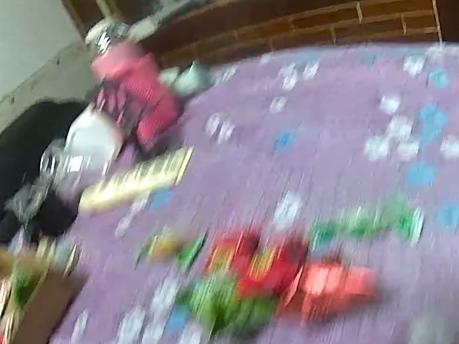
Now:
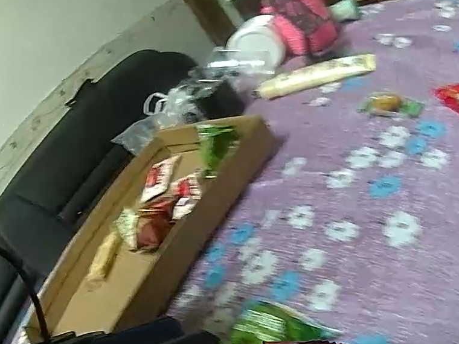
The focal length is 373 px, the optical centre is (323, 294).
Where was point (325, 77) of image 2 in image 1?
[135, 190]
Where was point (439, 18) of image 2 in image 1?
[278, 91]
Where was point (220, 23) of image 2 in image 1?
hidden
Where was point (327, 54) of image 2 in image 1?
[158, 145]
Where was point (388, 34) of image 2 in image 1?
[218, 118]
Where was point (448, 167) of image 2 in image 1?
out of view
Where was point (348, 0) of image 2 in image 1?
[194, 68]
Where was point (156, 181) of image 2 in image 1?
out of view
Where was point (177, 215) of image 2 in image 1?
out of view
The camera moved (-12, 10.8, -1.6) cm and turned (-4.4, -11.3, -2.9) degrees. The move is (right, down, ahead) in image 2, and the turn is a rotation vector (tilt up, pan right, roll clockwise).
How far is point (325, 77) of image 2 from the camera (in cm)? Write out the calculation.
Same point in image 1: (135, 190)
Lens distortion: too large to triangulate
Estimated depth ≈ 37.9 cm
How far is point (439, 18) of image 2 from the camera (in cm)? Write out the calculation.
Same point in image 1: (278, 91)
Lens distortion: too large to triangulate
Estimated depth ≈ 38.0 cm
